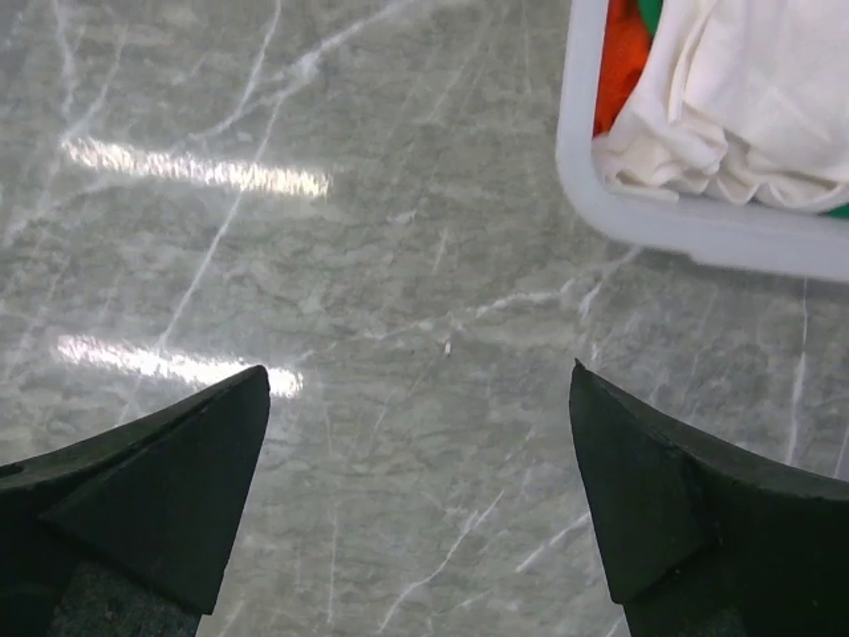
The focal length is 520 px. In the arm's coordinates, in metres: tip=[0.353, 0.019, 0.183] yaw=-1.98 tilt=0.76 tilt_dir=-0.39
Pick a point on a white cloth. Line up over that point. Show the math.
White cloth: at (735, 113)
Going straight down, the gripper lands at: (434, 314)
Gap right in the image ≈ 0.146 m
Gap up in the image ≈ 0.103 m
Image right, in the arm's axes = (cos(yaw), sin(yaw)) = (cos(-1.98), sin(-1.98)) = (-0.398, -0.917)
Image up, in the arm's axes = (-sin(yaw), cos(yaw)) = (0.917, -0.398)
Move = gap right × image right + gap up × image up = 0.146 × (-0.398, -0.917) + 0.103 × (0.917, -0.398) = (0.036, -0.175) m
Goal = tip + move = (0.353, 0.019) + (0.036, -0.175) = (0.389, -0.156) m
Length of the move = √(0.036² + (-0.175)²) = 0.179 m
Already lined up (within 0.02 m)? 0.179 ≥ 0.02, so no
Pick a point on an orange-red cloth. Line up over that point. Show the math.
Orange-red cloth: at (626, 33)
Going straight down, the gripper lands at: (434, 314)
Gap right in the image ≈ 0.093 m
Gap up in the image ≈ 0.140 m
Image right, in the arm's axes = (cos(yaw), sin(yaw)) = (cos(-1.98), sin(-1.98)) = (-0.398, -0.917)
Image up, in the arm's axes = (-sin(yaw), cos(yaw)) = (0.917, -0.398)
Move = gap right × image right + gap up × image up = 0.093 × (-0.398, -0.917) + 0.140 × (0.917, -0.398) = (0.091, -0.141) m
Goal = tip + move = (0.353, 0.019) + (0.091, -0.141) = (0.444, -0.122) m
Length of the move = √(0.091² + (-0.141)²) = 0.168 m
Already lined up (within 0.02 m)? 0.168 ≥ 0.02, so no
